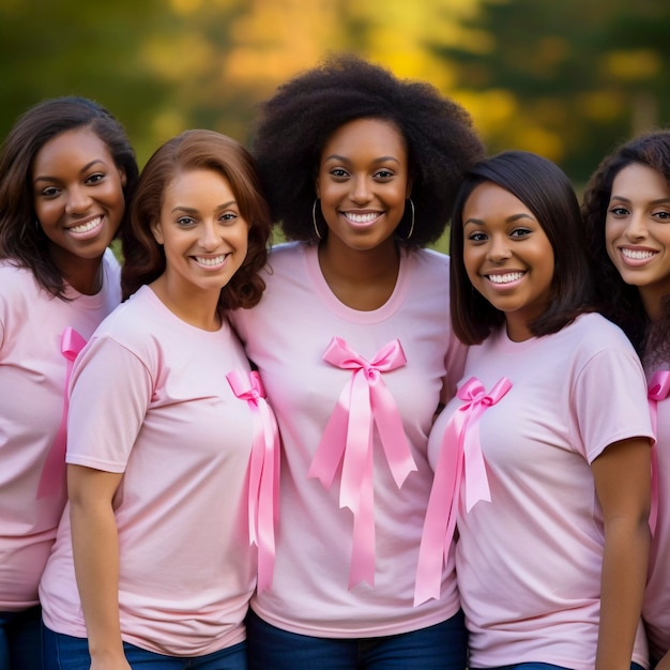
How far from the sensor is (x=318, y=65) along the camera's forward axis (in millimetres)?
6727

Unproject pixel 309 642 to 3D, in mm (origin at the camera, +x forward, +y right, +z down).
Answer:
(5949, -71, 863)

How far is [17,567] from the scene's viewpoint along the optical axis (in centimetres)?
597

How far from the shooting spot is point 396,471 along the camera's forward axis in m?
6.03

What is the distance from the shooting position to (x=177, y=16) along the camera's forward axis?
4406cm

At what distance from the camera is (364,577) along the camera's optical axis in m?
5.95

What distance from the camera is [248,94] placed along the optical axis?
145 feet

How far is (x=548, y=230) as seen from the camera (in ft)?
19.2

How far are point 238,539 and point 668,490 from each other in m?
1.21

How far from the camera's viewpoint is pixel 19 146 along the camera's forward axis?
20.1 ft

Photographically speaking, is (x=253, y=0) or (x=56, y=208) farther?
(x=253, y=0)

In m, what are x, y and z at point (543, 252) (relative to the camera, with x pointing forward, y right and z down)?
(5.85, 0.57, -0.23)

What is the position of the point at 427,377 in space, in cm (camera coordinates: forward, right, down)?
(631, 28, 13)

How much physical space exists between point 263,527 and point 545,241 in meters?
1.11

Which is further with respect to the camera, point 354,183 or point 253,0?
point 253,0

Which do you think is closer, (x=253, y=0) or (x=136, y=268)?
(x=136, y=268)

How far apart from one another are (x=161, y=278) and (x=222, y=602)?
935 mm

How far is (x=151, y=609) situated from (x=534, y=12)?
43416 millimetres

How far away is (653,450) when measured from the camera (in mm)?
5562

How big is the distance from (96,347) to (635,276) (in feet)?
4.81

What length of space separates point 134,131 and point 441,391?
3092 cm
